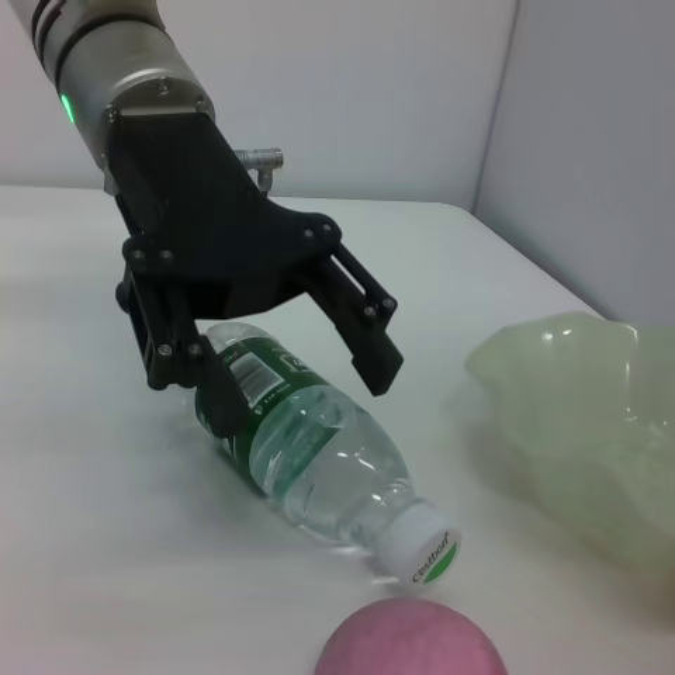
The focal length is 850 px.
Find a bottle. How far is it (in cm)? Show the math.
Position in the image: (311, 449)
Edges: (275, 501), (365, 412)
Size in the image = √((365 - 275)² + (501 - 412)²) = 127 px
Real size ≈ 5.8 cm
Depth = focal length · real size / size in the image = 850 · 5.8 / 127 = 38.8 cm
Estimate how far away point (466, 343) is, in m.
0.605
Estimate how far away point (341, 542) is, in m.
0.370
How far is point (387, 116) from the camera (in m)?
0.862
